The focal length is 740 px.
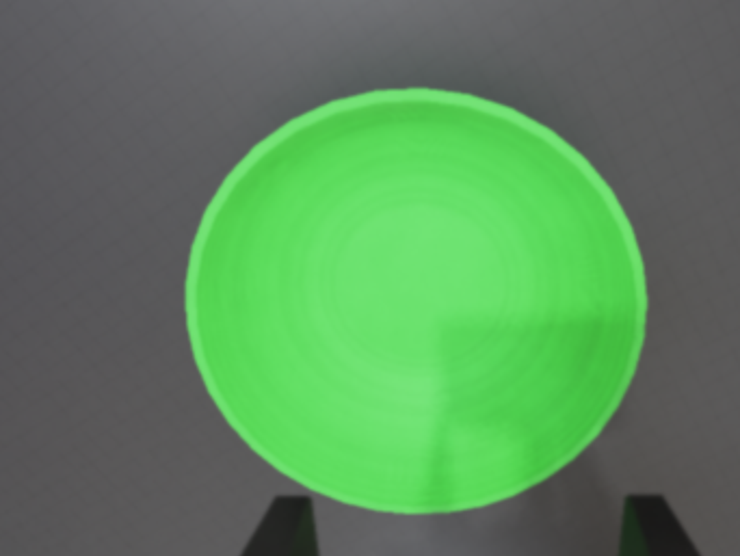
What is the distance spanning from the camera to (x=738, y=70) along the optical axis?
0.864 ft

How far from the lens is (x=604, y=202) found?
0.780 feet

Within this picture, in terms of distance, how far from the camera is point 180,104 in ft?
0.941

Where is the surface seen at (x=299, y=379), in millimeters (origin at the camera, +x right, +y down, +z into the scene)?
(-28, 42, 302)

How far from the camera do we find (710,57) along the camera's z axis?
263 millimetres

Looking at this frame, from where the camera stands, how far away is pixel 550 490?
0.331m

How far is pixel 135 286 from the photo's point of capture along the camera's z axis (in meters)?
0.314

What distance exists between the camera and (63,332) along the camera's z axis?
32.4 cm

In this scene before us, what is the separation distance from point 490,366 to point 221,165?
0.131 meters

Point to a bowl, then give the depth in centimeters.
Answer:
(416, 301), 30.0 centimeters

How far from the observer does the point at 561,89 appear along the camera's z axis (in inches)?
10.69

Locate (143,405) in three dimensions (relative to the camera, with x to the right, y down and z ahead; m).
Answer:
(-0.098, 0.057, 0.333)
